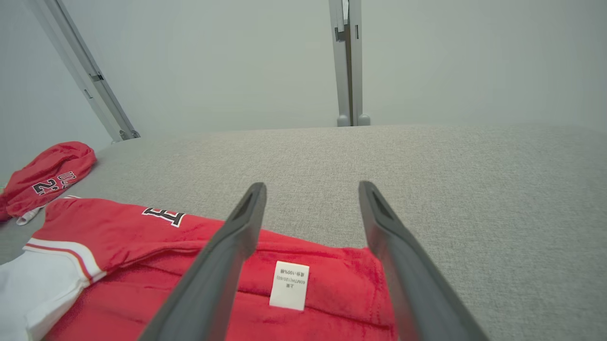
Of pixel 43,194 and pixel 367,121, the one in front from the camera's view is pixel 43,194.
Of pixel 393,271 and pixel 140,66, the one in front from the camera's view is pixel 393,271.
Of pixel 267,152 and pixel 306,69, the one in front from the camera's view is pixel 267,152.
